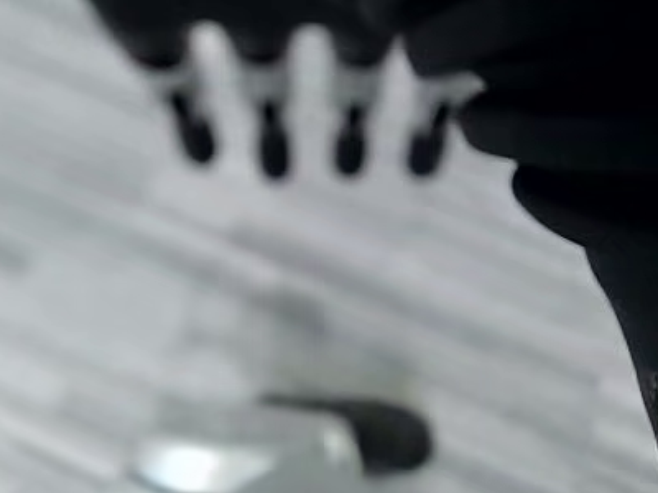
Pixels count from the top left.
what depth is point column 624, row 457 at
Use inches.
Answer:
around 19.9in
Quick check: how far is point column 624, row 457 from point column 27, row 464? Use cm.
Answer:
around 59.6cm
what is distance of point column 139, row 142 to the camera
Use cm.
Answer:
around 58.6cm
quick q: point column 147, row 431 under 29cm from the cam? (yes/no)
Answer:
no
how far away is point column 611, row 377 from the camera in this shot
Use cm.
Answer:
around 52.2cm
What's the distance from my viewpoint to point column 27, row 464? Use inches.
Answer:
around 20.2in
